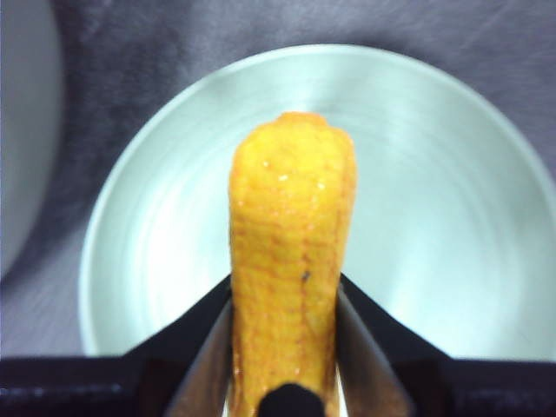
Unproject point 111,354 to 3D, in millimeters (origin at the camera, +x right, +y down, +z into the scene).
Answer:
(-73, 62, 167)

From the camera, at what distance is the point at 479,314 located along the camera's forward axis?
180 millimetres

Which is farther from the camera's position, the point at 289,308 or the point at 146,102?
the point at 146,102

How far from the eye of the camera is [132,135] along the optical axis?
0.605 ft

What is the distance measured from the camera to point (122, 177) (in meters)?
0.16

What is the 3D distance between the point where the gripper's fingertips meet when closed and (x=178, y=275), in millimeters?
69

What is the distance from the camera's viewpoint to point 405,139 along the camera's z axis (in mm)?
175

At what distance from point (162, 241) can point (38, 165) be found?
0.06 metres

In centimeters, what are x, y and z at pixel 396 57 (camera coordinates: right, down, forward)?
(4.4, -5.9, 15.5)

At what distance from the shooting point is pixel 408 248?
0.18m

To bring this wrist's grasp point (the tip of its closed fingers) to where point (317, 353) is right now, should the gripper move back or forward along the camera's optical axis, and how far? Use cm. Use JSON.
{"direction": "back", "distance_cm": 3.5}

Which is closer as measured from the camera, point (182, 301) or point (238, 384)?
point (238, 384)

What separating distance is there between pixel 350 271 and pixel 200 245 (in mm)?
71

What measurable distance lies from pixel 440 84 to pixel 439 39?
0.04 meters

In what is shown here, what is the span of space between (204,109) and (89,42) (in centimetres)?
7.1

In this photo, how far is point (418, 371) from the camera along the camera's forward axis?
2.64 inches

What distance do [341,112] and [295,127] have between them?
8.1 cm

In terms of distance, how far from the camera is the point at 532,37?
0.18m

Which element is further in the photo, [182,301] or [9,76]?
[182,301]

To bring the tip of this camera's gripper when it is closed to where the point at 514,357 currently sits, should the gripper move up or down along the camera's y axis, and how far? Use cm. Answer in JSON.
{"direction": "down", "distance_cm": 4.0}

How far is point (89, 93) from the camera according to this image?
18.4 cm

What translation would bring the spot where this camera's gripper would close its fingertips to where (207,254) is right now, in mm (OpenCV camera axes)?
(-36, -4, 48)

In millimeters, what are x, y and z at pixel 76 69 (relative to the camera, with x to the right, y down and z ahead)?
(-97, -64, 183)

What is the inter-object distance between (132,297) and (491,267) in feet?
0.53

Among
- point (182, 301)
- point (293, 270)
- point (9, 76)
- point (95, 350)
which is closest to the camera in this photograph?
point (293, 270)

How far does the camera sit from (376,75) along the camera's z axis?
16.1 centimetres

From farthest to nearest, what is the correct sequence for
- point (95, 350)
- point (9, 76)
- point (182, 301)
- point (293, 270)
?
1. point (182, 301)
2. point (95, 350)
3. point (9, 76)
4. point (293, 270)
